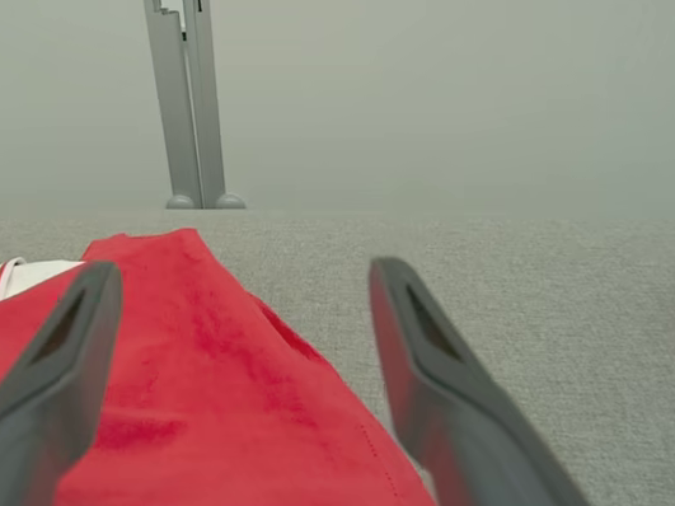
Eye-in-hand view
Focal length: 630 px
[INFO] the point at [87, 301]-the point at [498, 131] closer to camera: The point at [87, 301].
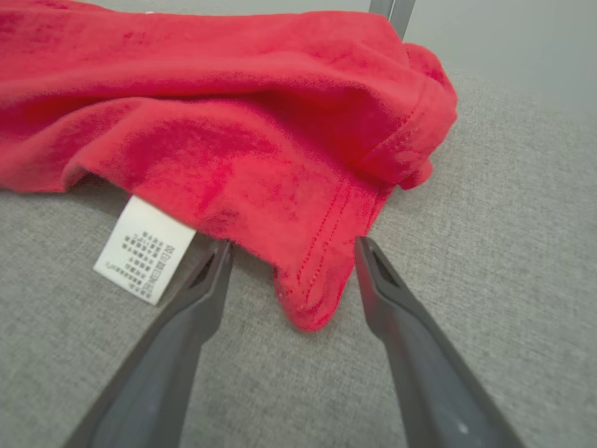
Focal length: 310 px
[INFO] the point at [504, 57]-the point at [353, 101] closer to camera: The point at [353, 101].
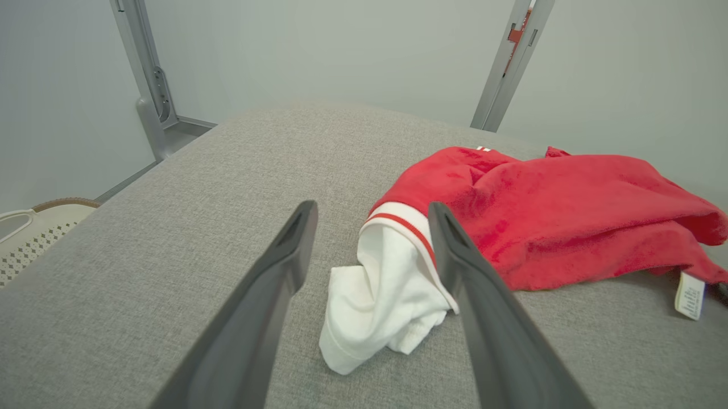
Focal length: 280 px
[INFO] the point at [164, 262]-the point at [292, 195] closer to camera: The point at [164, 262].
